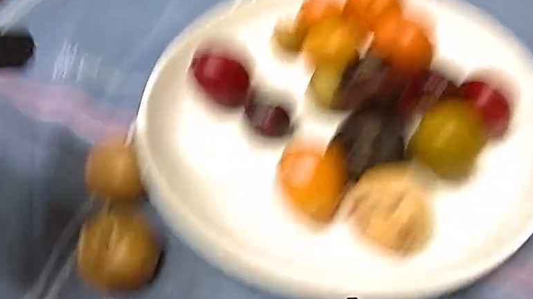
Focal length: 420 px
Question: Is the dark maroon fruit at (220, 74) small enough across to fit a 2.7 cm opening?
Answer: No.

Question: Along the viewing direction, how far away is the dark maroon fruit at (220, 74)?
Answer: Approximately 24.7 cm.

